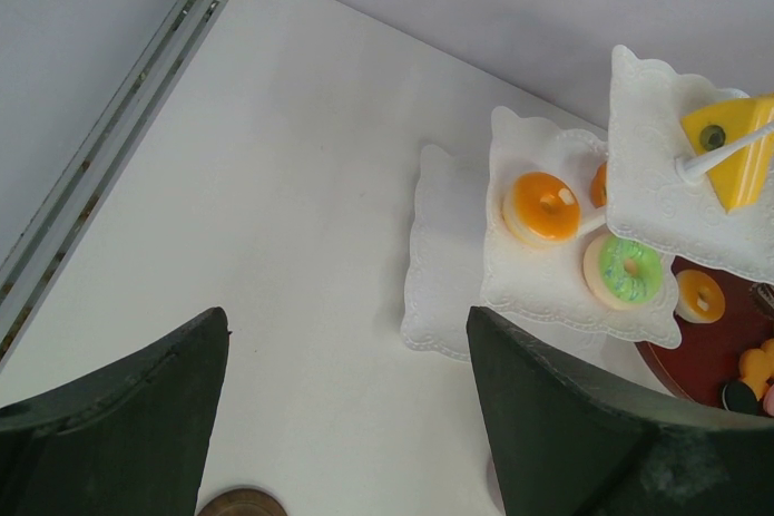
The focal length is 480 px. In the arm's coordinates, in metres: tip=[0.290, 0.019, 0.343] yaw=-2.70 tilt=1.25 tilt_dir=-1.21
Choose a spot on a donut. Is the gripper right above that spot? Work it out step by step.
Donut: pixel (620, 263)
Going straight down, the gripper lands at: (267, 399)
Gap right in the picture ≈ 0.280 m
Gap up in the picture ≈ 0.105 m
Picture right, in the arm's axes = (cos(yaw), sin(yaw)) = (cos(-2.70), sin(-2.70)) = (-0.904, -0.427)
Picture up, in the arm's axes = (-sin(yaw), cos(yaw)) = (0.427, -0.904)
Move = gap right · picture right + gap up · picture up = 0.280 · (-0.904, -0.427) + 0.105 · (0.427, -0.904) = (-0.208, -0.214) m
Goal = tip + move = (0.290, 0.019) + (-0.208, -0.214) = (0.082, -0.195) m
Distance to move = √((-0.208)² + (-0.214)²) = 0.298 m
Lined up (within 0.02 m)? 0.298 ≥ 0.02, so no
